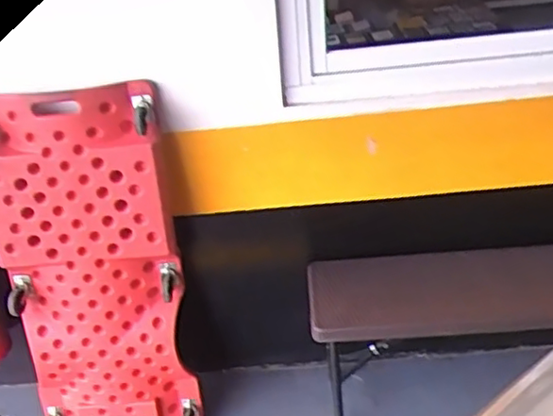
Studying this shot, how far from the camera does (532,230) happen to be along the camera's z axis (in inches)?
70.49

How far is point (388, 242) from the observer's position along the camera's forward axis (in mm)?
1760

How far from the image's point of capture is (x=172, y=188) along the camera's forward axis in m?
1.523

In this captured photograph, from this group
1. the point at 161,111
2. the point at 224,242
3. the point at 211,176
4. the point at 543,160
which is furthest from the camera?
the point at 224,242

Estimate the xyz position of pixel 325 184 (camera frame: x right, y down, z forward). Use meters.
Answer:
(0.119, -0.058, 1.582)

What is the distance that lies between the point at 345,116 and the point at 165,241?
518 millimetres

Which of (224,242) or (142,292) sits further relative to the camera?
(224,242)

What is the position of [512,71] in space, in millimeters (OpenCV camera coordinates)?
(560, -324, 1544)

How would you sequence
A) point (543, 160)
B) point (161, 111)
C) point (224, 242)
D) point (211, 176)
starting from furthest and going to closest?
1. point (224, 242)
2. point (543, 160)
3. point (211, 176)
4. point (161, 111)

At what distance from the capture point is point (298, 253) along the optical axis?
5.986ft

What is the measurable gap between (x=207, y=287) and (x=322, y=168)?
547mm

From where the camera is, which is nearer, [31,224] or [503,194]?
[31,224]

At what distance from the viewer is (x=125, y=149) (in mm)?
1376

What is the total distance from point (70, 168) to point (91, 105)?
15.3cm

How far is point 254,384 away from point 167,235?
1.993 ft

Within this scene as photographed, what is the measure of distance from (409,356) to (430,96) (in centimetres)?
78.2

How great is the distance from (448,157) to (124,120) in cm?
79.9

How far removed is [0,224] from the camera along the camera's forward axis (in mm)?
1428

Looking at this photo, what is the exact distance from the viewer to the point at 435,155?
1604 millimetres

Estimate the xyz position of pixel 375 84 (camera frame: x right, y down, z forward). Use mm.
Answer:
(229, -287, 1501)

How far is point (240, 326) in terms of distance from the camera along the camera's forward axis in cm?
189.1

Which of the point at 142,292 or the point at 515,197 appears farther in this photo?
the point at 515,197

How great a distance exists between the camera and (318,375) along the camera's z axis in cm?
190.3
